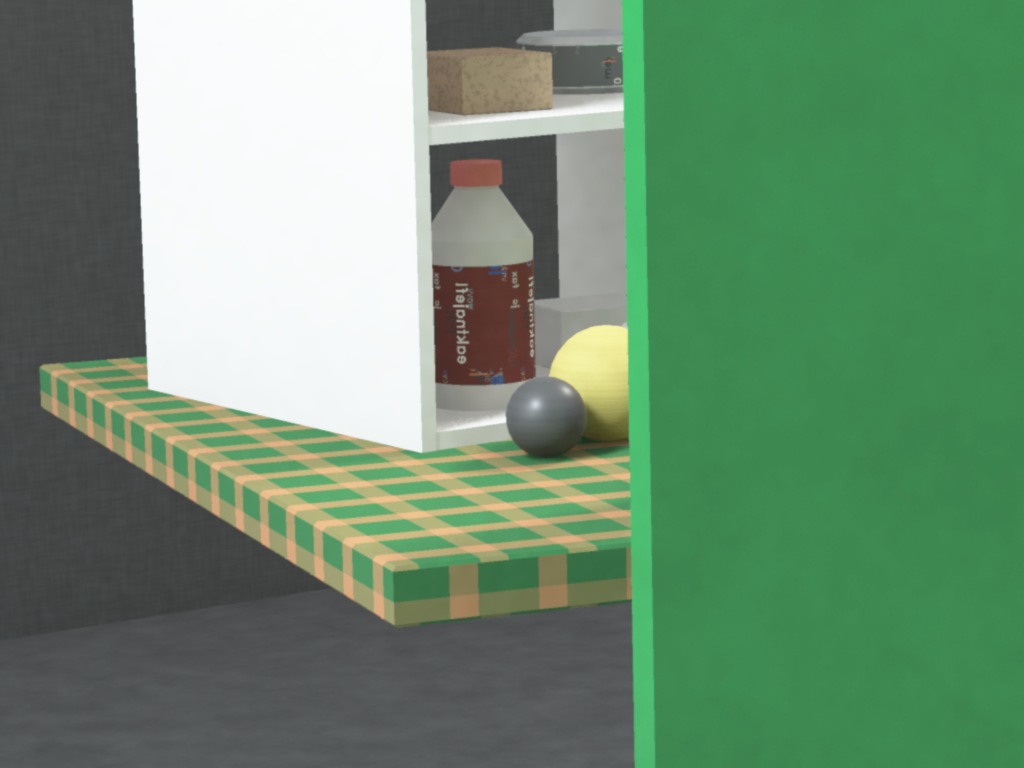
what is distance of the ball at (546, 417) to the camera
In m, please. Roughly is fine. Digits only.
Answer: 1.9
What's the distance from my viewpoint to the box at (489, 81) in m? Roughly is fine. Digits only.
Answer: 2.0
Let me know the depth of the bottle. In m, please. Roughly is fine. Digits only.
Answer: 2.0
Is the bottle's width under 0.09 metres?
Answer: Yes.
